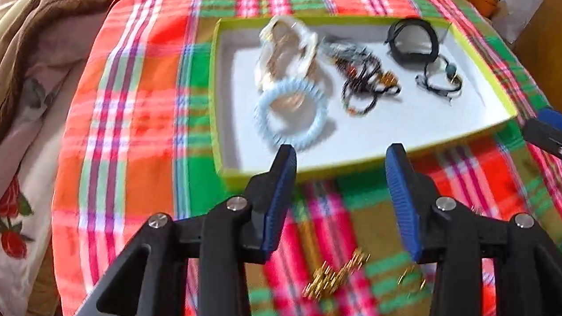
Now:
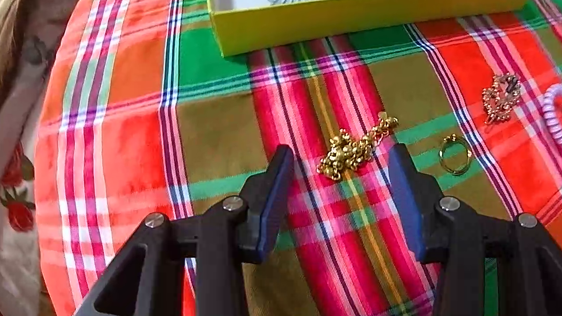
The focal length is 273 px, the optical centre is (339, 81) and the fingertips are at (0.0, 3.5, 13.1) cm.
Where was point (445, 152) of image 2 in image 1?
[403, 279]
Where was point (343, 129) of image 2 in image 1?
[326, 261]
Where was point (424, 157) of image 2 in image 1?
[386, 284]
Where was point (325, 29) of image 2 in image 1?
[316, 179]
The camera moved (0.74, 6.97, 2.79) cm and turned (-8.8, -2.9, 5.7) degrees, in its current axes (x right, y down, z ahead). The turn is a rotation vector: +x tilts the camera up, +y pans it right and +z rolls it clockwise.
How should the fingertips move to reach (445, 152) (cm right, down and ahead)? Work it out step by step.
In image 1: (403, 279)
Lens distortion: too large to triangulate
Depth by eye ~ 13.7 cm
Right of the camera ~ 5.7 cm
Down from the camera ~ 3.9 cm
From the fingertips = (right, down, depth) - fingertips = (5.7, 3.9, 13.7) - (0.0, 3.5, 13.1) = (5.7, 0.4, 0.6) cm
Would closing now pinch that exact spot? no
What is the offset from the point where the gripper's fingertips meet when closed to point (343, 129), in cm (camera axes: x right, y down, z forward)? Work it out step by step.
In image 1: (326, 261)
Lens distortion: too large to triangulate
Depth by eye ~ 13.7 cm
Right of the camera = (x - centre x) * depth / focal length = (343 - 339) * 13.7 / 273 = 0.2 cm
Down from the camera = (y - centre y) * depth / focal length = (129 - 81) * 13.7 / 273 = 2.4 cm
From the fingertips = (right, down, depth) - fingertips = (0.2, 2.4, 13.7) - (0.0, 3.5, 13.1) = (0.2, -1.1, 0.6) cm
Would closing now pinch that exact spot? maybe
